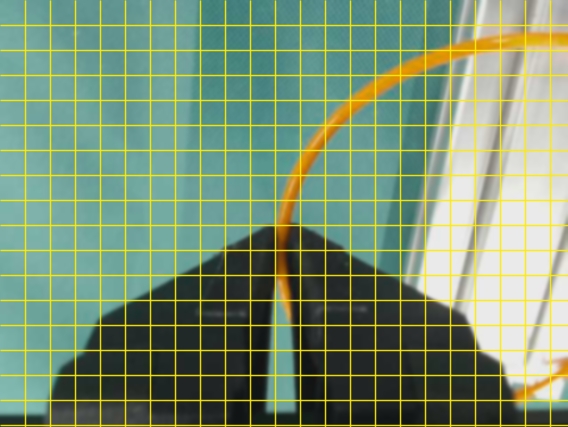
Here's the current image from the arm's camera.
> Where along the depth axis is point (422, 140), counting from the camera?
approximately 23.0 centimeters
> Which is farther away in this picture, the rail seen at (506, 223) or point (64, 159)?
point (64, 159)
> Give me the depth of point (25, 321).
approximately 27.3 centimeters
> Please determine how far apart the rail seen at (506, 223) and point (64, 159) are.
approximately 17.8 centimeters
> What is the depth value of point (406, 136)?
approximately 23.1 centimeters
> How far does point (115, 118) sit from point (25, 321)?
approximately 11.1 centimeters
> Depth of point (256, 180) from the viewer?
approximately 24.2 centimeters
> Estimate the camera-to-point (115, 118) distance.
approximately 23.5 centimeters
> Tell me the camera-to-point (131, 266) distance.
approximately 26.4 centimeters
